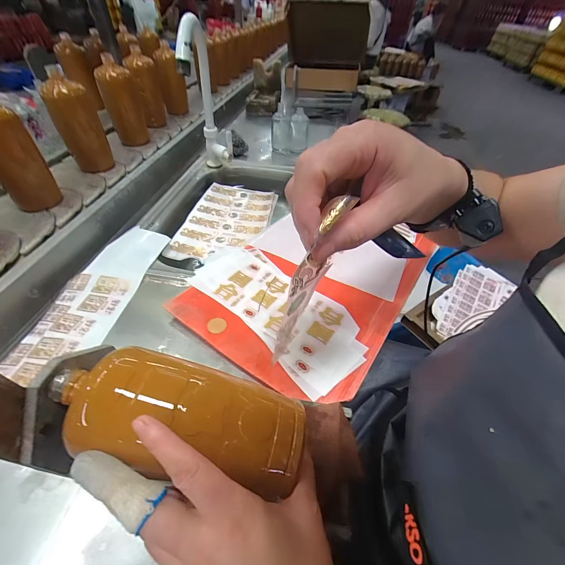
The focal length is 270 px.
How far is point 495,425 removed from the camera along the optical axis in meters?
0.164

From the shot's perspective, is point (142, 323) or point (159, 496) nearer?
point (159, 496)

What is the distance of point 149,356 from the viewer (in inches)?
8.72

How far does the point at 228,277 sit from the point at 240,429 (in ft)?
0.893

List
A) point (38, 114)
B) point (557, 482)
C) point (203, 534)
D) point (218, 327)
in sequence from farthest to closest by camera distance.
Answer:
point (38, 114) → point (218, 327) → point (203, 534) → point (557, 482)

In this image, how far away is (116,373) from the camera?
0.206 meters

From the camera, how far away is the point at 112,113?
0.697 m

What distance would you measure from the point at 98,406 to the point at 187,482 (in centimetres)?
8.8

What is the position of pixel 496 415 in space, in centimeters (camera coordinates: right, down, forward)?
(13.1, 8.2, 16.6)

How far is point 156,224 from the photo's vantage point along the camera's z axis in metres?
0.534

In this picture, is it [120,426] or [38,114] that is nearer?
[120,426]

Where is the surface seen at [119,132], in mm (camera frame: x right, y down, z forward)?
(-441, -407, 732)

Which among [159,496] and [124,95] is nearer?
[159,496]

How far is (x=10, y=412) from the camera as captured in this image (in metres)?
0.186

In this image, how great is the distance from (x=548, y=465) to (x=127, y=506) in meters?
0.227

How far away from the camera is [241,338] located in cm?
35.6

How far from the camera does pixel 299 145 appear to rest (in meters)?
0.824

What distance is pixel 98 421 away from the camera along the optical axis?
187mm

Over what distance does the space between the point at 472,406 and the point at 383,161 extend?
16.8 centimetres

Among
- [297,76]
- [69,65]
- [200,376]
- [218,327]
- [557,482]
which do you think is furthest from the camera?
[297,76]

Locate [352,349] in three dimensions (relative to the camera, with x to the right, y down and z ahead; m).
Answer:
(0.092, 0.088, 0.355)

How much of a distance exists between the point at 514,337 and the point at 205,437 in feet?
0.707

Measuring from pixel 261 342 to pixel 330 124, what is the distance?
0.962 meters
